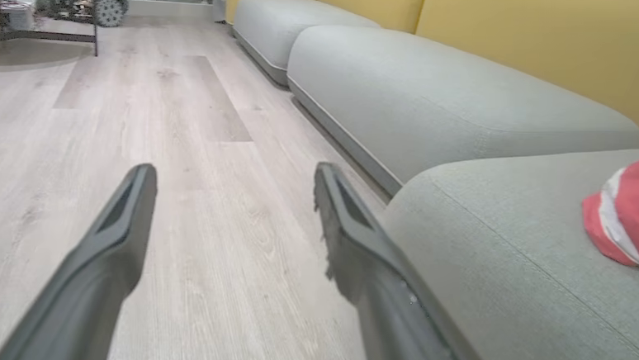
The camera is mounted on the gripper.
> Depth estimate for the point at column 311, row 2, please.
Roughly 237.4cm.
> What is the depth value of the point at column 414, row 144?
Roughly 105.2cm.
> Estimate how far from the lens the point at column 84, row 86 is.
Roughly 159.6cm.
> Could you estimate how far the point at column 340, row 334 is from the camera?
Roughly 79.7cm.
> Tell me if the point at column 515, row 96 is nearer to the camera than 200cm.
Yes.
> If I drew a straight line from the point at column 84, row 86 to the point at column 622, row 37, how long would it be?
Roughly 190.0cm.
